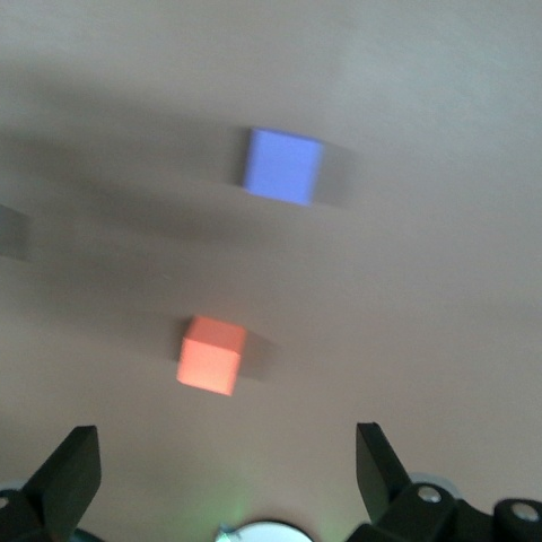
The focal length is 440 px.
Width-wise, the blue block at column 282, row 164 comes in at 64 mm.
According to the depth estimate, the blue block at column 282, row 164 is 409 mm from the camera.
